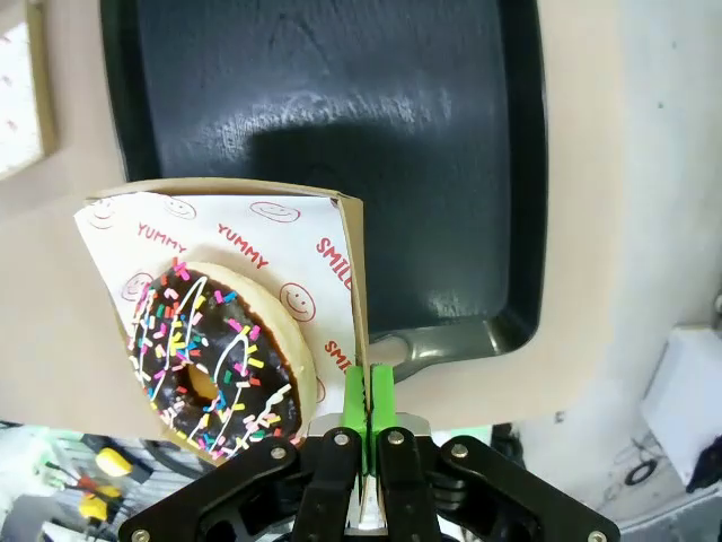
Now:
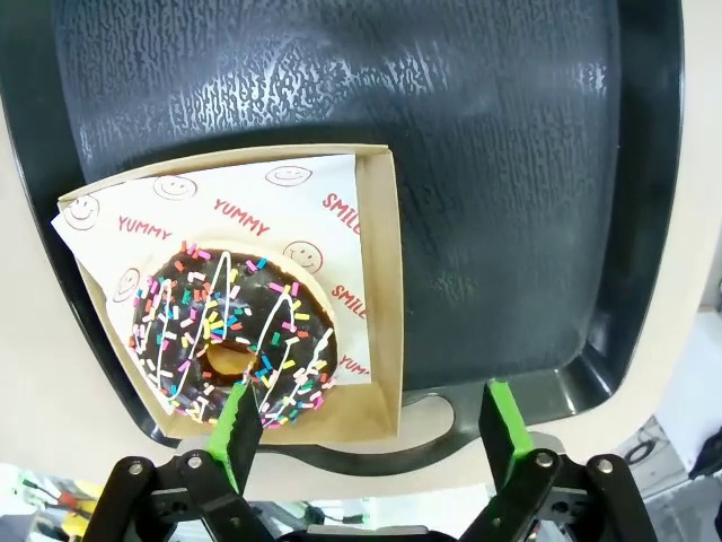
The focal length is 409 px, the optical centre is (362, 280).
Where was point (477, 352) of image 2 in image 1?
[423, 302]
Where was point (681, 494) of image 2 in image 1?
[687, 515]
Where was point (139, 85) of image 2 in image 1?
[204, 120]
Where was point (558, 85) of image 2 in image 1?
[461, 116]
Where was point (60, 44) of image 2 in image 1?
[150, 89]
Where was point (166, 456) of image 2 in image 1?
hidden
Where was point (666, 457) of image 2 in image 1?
[669, 478]
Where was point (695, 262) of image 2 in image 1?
[597, 238]
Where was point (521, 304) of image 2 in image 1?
[451, 265]
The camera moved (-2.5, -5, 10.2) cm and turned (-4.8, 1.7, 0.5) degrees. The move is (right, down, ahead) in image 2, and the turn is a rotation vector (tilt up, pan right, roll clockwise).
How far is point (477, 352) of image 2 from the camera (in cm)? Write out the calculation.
Same point in image 1: (423, 302)
Lens distortion: small
Without the rotation = (423, 302) rotated by (4.8, -1.7, -0.5) degrees = (411, 267)
Disparity in y = 267 - 352 = -85 px
Pixels from centre = 267 - 280 = -13 px
Depth = (focal length · move down - pixels from centre · move ahead) / disparity = (409 · (-5) - (-13) · 10.2) / (-85) = (-2045 - (-132.6)) / (-85) = -1912.4 / (-85) = 22.5 cm
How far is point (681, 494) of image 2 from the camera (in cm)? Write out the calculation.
Same point in image 1: (687, 515)
Lens distortion: too large to triangulate
Depth by eye ≈ 225.6 cm
